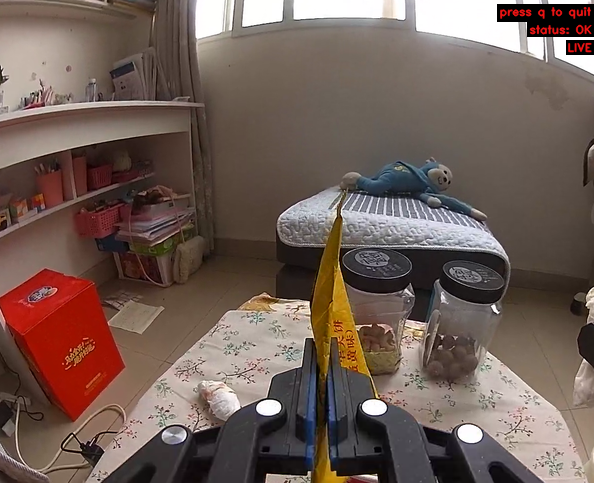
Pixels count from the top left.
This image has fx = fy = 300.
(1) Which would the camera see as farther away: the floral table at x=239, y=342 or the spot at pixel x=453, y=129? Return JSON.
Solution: {"result": "spot at pixel x=453, y=129"}
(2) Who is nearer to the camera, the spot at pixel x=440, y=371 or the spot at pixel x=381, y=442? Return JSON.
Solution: {"result": "spot at pixel x=381, y=442"}
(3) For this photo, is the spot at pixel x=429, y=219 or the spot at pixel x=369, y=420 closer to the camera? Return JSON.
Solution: {"result": "spot at pixel x=369, y=420"}
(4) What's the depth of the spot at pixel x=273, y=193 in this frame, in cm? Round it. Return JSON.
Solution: {"result_cm": 133}
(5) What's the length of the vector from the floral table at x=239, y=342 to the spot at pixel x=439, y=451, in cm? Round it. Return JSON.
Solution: {"result_cm": 45}
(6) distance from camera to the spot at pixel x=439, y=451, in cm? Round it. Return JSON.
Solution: {"result_cm": 6}
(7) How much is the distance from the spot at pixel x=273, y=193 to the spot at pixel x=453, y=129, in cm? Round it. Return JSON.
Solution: {"result_cm": 81}
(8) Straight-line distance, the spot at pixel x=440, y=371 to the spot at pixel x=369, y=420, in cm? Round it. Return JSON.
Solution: {"result_cm": 38}
